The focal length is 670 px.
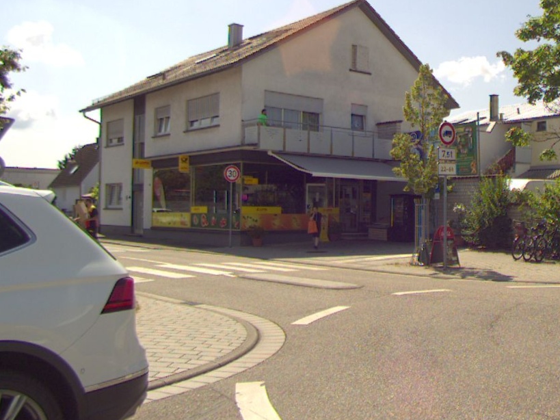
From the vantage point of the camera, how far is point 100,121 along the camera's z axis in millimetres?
38995

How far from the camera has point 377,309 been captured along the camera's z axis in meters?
9.68

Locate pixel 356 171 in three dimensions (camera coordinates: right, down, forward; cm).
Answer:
(289, -138, 2498)

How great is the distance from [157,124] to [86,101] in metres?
7.38

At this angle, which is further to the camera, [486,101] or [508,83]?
[486,101]

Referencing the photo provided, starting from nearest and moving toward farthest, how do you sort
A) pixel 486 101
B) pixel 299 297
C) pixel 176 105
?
pixel 299 297
pixel 176 105
pixel 486 101

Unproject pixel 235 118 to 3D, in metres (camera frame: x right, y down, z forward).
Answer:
(-1.65, -3.40, 26.58)

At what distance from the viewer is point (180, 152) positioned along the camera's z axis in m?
29.6

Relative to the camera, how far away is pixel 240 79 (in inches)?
1044

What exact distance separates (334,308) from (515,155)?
101 feet

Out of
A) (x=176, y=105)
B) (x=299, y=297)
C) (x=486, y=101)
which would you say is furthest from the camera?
(x=486, y=101)

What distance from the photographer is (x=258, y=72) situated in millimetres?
26933

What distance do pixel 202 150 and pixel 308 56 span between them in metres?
5.82

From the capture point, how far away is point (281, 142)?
85.6 ft

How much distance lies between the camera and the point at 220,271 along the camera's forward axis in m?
15.1

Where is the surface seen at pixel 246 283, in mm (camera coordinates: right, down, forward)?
(-592, 1340, 13100)

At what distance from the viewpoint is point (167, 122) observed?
3154 cm

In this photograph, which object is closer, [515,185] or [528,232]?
[528,232]

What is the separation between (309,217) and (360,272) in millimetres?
9912

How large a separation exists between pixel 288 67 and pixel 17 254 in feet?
81.4

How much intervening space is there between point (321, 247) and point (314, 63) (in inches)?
348

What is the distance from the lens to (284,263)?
17.6m

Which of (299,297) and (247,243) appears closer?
(299,297)
